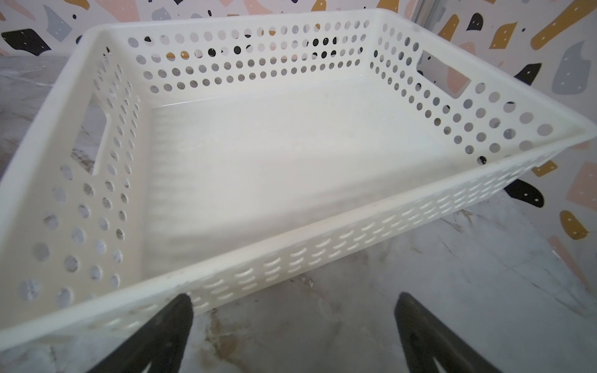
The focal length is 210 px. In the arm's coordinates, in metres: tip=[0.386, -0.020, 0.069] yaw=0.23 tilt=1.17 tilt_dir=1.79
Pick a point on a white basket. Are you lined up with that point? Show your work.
White basket: pixel (297, 161)
Spot straight below the gripper: (291, 326)
Error right in the image ≈ 0.004 m
Error up in the image ≈ 0.138 m
Image right, in the arm's axes = (cos(yaw), sin(yaw)) = (cos(0.23), sin(0.23)) = (0.974, 0.228)
Image up, in the arm's axes = (-sin(yaw), cos(yaw)) = (-0.228, 0.974)
Move = error right × image right + error up × image up = 0.004 × (0.974, 0.228) + 0.138 × (-0.228, 0.974) = (-0.028, 0.135) m
New position = tip + move = (0.386, -0.020) + (-0.028, 0.135) = (0.358, 0.115) m
Distance to move = √((-0.028)² + 0.135²) = 0.138 m
Lined up (within 0.02 m)? 0.138 ≥ 0.02, so no
